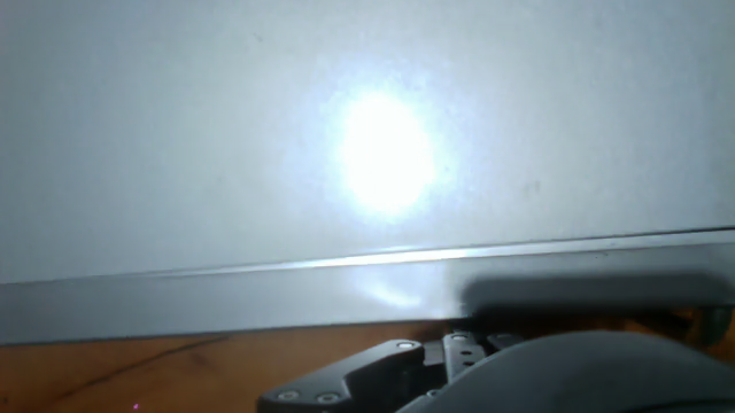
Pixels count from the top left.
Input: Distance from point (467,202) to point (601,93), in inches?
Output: 2.3 in
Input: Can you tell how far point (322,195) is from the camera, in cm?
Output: 18.7 cm
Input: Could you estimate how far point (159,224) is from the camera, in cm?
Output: 19.5 cm
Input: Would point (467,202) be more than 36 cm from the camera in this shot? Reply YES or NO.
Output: NO
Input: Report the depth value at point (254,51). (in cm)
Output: 20.6 cm
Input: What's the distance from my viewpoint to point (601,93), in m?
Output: 0.177 m
